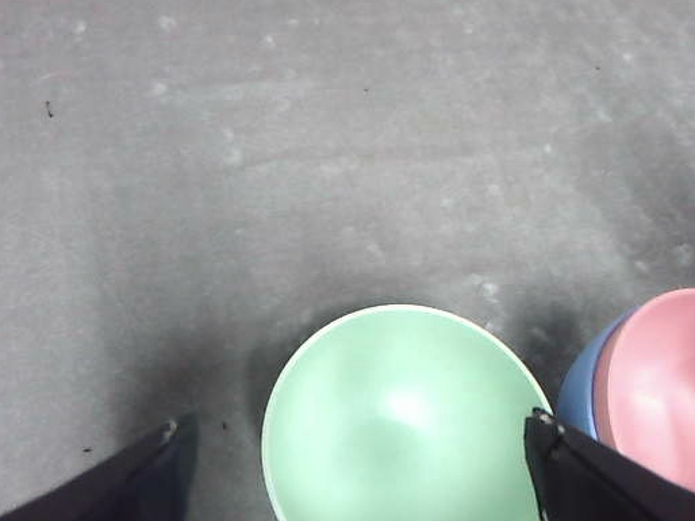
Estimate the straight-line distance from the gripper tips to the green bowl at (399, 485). My estimate: 9.2 in.
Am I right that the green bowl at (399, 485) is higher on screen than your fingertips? No.
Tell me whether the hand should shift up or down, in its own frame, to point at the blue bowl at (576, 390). Move down.
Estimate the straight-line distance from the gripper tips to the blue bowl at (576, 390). My estimate: 8.1 in.
